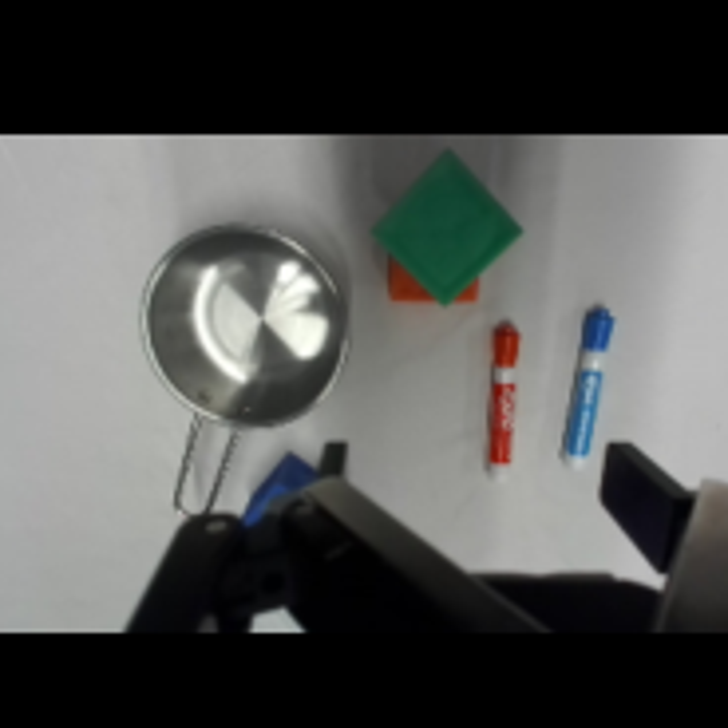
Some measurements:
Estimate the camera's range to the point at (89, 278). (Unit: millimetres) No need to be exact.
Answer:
359 millimetres
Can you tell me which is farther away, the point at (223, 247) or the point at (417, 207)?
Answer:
the point at (223, 247)
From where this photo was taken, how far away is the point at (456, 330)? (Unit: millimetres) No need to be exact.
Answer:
363 millimetres
